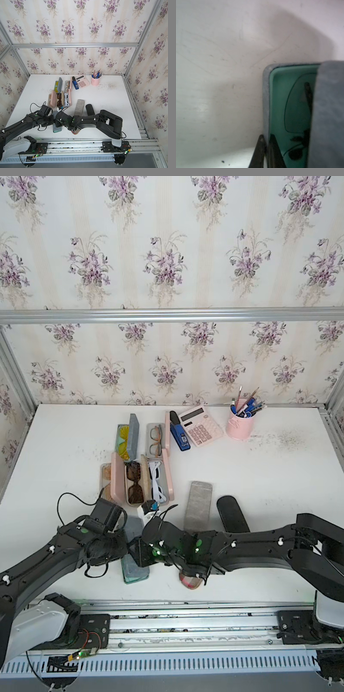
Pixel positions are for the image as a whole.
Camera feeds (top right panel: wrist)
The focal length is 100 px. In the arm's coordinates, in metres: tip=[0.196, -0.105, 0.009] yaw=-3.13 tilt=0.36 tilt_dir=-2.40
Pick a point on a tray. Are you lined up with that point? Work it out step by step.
Tray: pixel (279, 104)
Going straight down, the gripper lands at: (266, 135)
Offset right in the picture ≈ 0.009 m
Offset up in the picture ≈ 0.034 m
Picture right, in the arm's axes = (cos(yaw), sin(yaw)) = (cos(-3.13), sin(-3.13)) = (-1.000, -0.012)
Picture up, in the arm's axes = (-sin(yaw), cos(yaw)) = (0.012, -1.000)
Move = offset right × picture right + offset up × picture up = 0.009 × (-1.000, -0.012) + 0.034 × (0.012, -1.000) = (-0.009, -0.034) m
Target = tip + move = (0.196, -0.105) + (-0.009, -0.034) = (0.187, -0.139) m
Distance to move = √((-0.009)² + (-0.034)²) = 0.035 m
Lined up (within 0.02 m)? 0.035 ≥ 0.02, so no
